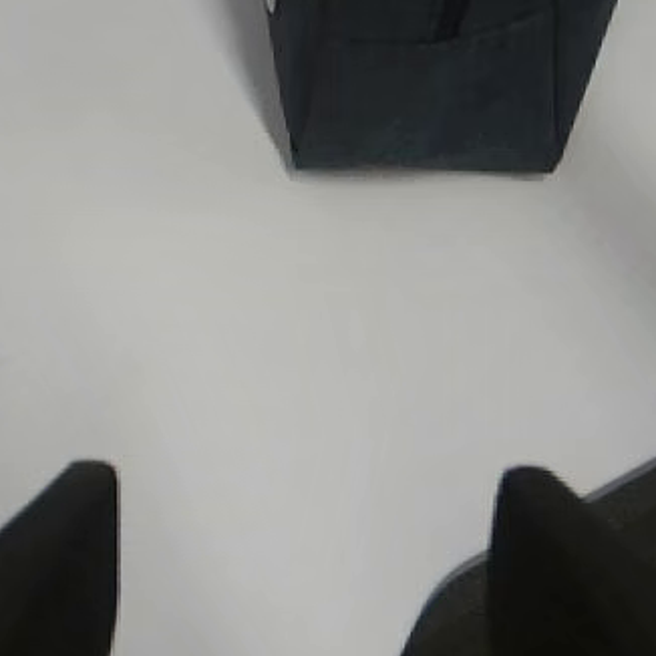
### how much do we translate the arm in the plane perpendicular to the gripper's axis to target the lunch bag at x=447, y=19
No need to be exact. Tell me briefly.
You'd go 6 centimetres right and 2 centimetres up.

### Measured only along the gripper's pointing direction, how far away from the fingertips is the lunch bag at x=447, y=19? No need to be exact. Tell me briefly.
Approximately 30 centimetres.

